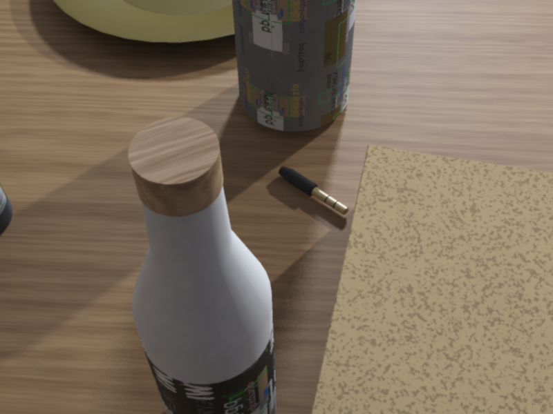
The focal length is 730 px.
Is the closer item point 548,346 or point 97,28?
point 548,346

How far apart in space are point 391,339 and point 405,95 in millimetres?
261

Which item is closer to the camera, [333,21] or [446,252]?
[446,252]

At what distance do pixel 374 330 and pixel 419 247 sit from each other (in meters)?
0.062

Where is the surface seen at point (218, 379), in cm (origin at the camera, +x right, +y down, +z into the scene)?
(-2.5, 7.3, 31.1)

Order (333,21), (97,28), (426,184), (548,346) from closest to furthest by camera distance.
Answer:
(548,346) → (426,184) → (333,21) → (97,28)

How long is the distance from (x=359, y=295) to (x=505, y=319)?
3.10 inches

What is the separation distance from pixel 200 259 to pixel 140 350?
206mm

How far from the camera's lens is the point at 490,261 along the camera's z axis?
413mm

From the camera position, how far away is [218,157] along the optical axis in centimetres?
23.8

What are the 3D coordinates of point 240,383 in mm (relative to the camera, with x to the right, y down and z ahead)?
(-16, 78, 322)

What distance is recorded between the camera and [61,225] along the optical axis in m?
0.510

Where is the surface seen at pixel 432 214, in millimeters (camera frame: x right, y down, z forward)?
(93, 5, 434)

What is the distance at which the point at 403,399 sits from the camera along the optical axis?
363 mm

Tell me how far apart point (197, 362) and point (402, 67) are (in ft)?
1.255

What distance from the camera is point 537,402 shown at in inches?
14.21

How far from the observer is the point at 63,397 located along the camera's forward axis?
0.432 m

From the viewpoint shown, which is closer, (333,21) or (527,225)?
(527,225)

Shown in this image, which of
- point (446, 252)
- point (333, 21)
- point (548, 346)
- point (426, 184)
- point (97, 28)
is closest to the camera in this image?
point (548, 346)

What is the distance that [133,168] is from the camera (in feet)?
0.771

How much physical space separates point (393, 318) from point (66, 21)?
1.396 ft

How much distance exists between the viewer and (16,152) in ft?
1.817

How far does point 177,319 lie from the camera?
28.4cm
